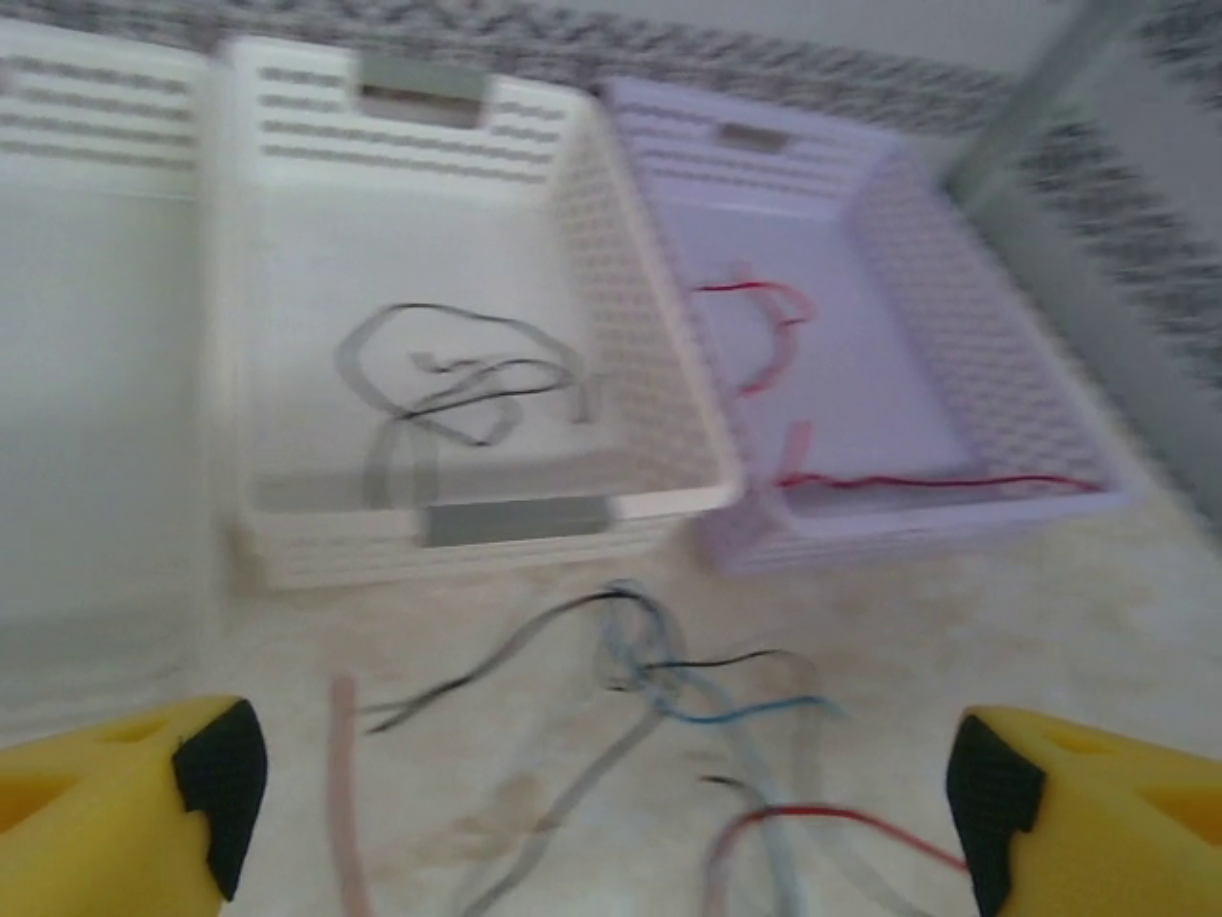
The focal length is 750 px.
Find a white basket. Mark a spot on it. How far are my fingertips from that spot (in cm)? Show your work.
Where the fingertips would meet: at (604, 739), depth ~ 9.4 cm
White basket: at (358, 209), depth ~ 45.9 cm
Ahead = object depth - fingertip depth = 45.9 - 9.4 = 36.5 cm
Right of the fingertips ~ -14.8 cm
Down from the fingertips ~ -19.1 cm
Total distance = sqrt(ahead**2 + right**2 + down**2) = sqrt(36.5**2 + (-14.8)**2 + (-19.1)**2) = 43.8 cm
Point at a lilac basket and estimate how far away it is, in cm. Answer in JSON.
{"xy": [923, 373], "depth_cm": 56.0}
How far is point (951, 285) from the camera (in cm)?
53.8
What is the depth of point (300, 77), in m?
0.409
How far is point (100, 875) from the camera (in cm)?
6.7
